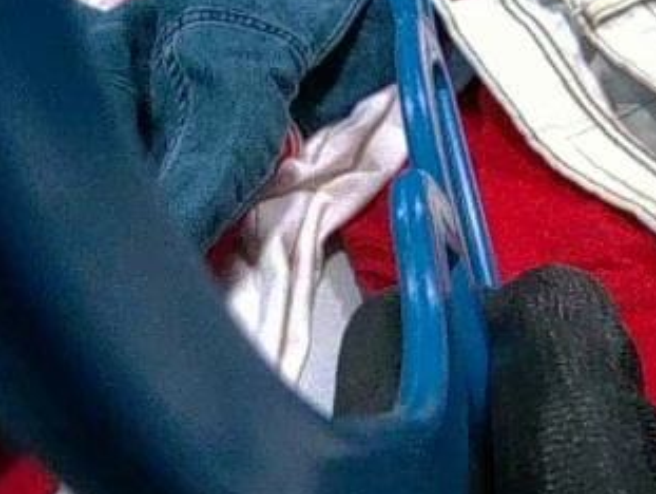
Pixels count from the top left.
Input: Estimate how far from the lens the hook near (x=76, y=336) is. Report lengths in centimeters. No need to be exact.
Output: approximately 4 centimeters
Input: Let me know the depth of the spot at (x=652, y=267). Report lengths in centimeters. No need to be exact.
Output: approximately 27 centimeters
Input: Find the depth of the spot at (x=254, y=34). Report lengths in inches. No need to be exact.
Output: approximately 13 inches
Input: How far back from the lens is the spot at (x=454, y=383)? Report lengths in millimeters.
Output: approximately 64 millimeters
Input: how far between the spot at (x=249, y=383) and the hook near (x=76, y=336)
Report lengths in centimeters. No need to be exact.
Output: approximately 1 centimeter
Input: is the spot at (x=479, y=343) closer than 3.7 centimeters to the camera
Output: no
